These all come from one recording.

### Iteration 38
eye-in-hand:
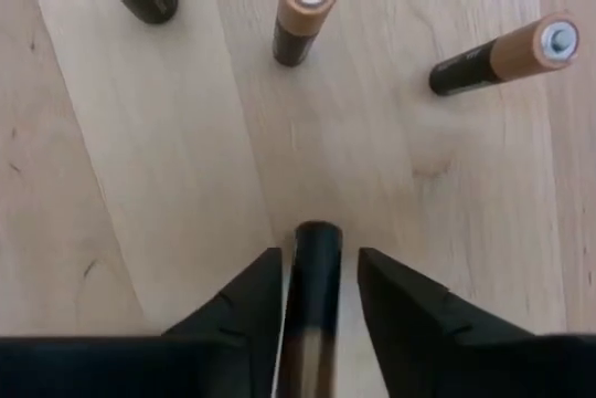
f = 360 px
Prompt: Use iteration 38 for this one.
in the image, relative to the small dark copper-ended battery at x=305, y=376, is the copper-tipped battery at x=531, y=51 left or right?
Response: right


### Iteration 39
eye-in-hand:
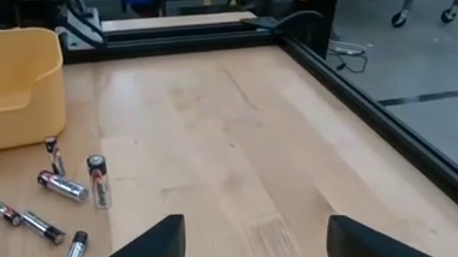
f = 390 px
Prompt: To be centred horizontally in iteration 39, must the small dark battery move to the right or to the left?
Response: right

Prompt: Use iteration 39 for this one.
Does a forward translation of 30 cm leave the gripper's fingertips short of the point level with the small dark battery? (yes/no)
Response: no

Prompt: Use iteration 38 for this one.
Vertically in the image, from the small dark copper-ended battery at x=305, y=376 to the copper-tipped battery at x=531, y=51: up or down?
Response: up

